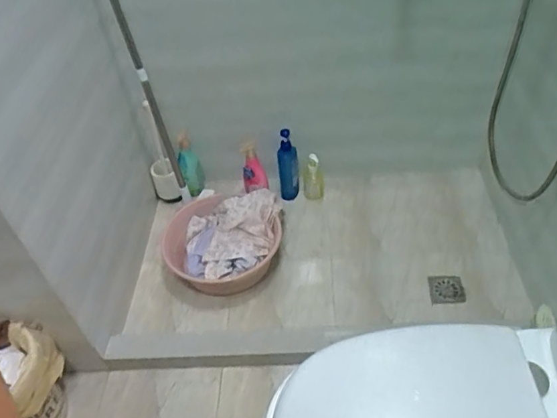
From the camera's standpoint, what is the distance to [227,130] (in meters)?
1.817

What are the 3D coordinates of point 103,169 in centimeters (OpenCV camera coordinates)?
(-50.7, -11.3, 149.0)

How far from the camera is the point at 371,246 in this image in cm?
164.5

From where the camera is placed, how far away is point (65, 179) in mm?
1362

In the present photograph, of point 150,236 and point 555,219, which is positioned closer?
point 555,219

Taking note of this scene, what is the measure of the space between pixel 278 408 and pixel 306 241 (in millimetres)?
937

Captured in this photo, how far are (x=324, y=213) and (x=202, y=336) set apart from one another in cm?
62.9

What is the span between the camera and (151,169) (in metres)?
1.770

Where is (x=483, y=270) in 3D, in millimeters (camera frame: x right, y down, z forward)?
(686, 206, 1686)

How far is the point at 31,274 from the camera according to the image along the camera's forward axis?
1079 millimetres

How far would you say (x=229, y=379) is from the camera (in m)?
1.311

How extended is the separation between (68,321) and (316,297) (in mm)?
705

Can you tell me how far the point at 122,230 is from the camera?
63.41 inches

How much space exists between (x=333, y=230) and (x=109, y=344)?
78.1 cm

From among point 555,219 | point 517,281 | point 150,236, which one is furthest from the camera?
point 150,236

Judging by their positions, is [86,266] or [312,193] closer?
[86,266]

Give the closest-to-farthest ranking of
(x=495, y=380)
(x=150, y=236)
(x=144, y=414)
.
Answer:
1. (x=495, y=380)
2. (x=144, y=414)
3. (x=150, y=236)

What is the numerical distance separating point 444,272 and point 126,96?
3.572 ft

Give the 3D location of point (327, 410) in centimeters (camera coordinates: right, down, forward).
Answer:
(7.8, 31.8, 80.2)

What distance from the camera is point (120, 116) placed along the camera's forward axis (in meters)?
1.523

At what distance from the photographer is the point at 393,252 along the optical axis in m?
1.621

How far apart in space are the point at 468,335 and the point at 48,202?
3.373 feet

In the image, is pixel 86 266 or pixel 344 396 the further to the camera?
pixel 86 266
